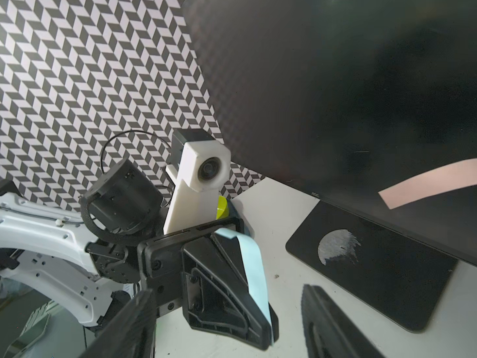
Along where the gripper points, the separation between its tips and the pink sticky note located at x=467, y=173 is 0.083 metres.
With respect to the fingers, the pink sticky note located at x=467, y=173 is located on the right.
